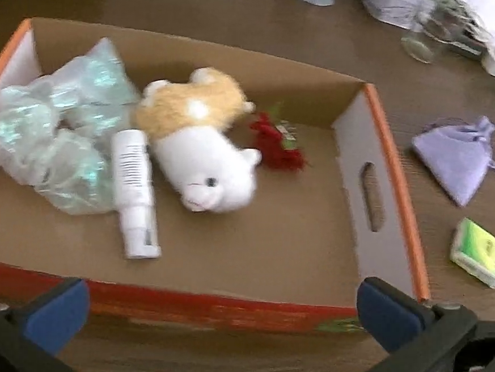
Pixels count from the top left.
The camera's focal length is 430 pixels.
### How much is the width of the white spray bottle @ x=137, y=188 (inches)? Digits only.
1.2

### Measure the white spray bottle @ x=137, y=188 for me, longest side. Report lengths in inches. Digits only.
3.9

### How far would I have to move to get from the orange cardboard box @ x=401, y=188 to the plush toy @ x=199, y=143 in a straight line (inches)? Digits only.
6.4

